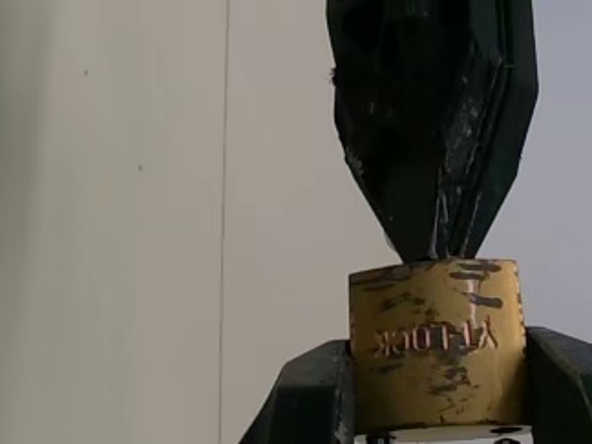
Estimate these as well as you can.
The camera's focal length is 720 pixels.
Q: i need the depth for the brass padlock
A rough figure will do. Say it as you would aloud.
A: nine centimetres
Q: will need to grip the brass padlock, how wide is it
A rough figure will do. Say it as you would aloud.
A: two centimetres
